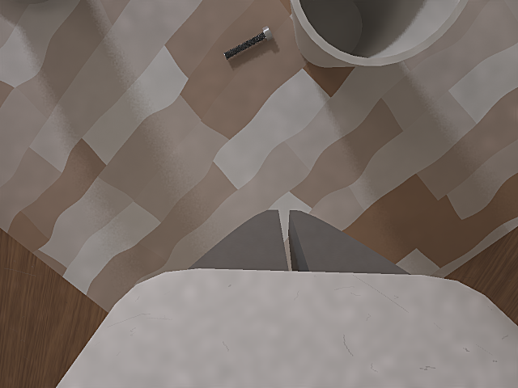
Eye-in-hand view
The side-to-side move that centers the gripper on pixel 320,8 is 0.028 metres right.
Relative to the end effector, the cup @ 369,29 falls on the right.
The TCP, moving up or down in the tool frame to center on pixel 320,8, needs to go 0.120 metres up.
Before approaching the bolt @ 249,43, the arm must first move 0.022 metres left and 0.098 metres up.
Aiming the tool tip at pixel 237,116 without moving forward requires 0.033 metres left and 0.045 metres up.
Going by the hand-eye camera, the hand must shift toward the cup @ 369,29 up.
